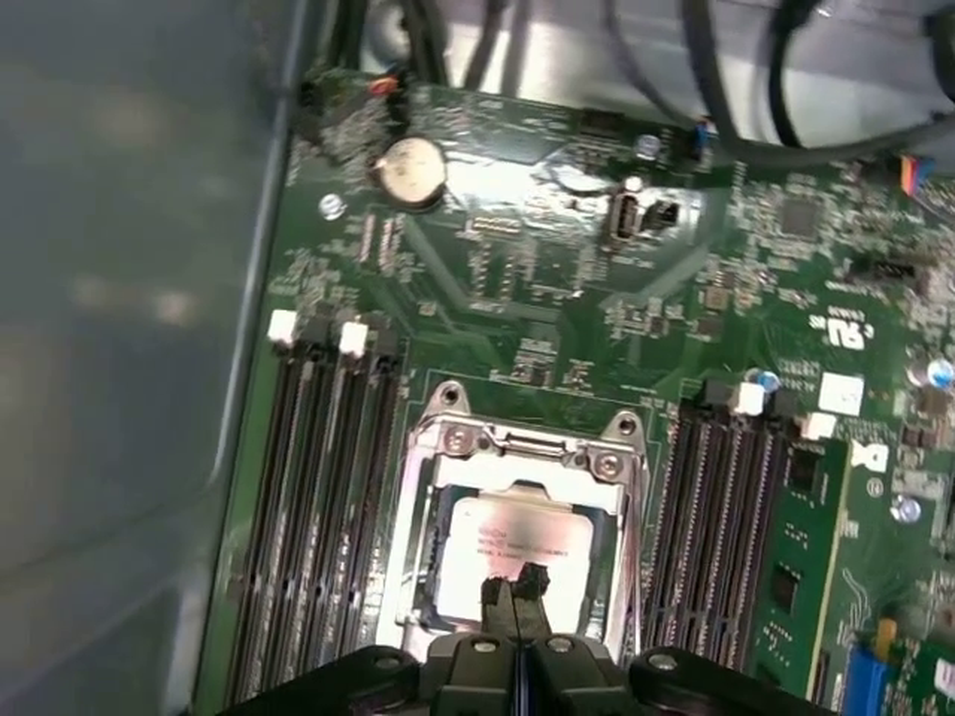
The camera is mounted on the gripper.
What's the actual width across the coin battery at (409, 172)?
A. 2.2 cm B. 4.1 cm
A. 2.2 cm
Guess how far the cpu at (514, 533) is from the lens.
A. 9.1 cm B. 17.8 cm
B. 17.8 cm
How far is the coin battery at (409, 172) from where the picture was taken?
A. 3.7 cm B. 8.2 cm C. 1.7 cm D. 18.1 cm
D. 18.1 cm
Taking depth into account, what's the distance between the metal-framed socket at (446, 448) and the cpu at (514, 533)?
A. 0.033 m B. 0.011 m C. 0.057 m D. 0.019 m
A. 0.033 m
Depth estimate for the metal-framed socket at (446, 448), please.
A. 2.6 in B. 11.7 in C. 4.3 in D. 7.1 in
D. 7.1 in
